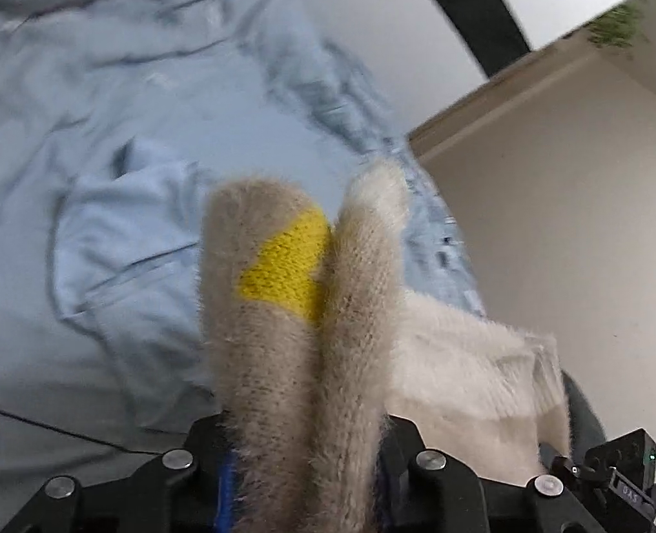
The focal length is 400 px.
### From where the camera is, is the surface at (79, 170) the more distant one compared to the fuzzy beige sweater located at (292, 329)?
yes

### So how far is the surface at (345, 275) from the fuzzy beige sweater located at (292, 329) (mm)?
20 millimeters or so.

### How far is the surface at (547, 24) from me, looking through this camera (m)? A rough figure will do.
About 1.39 meters from the camera.

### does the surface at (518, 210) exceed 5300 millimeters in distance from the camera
no

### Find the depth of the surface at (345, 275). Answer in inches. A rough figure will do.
It's roughly 4 inches from the lens.

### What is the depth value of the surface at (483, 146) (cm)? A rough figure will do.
Its depth is about 311 centimeters.

